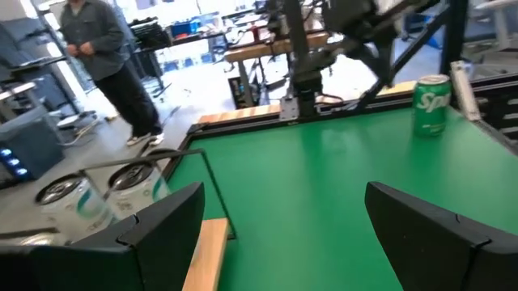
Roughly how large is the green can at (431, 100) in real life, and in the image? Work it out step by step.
Real span ≈ 13.1 cm
Endpoints: (431, 74), (431, 135)
Apparent span = 135 − 74 = 61 px
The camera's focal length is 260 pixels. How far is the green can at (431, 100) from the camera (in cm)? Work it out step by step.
Depth = focal length × real span / apparent span = 260 × 13.1 / 61 = 55.8 cm
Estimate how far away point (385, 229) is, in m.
0.092
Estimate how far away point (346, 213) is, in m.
0.454
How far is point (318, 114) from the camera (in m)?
0.770
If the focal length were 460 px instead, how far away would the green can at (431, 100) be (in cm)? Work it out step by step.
Depth = focal length × real span / apparent span = 460 × 13.1 / 61 = 98.8 cm
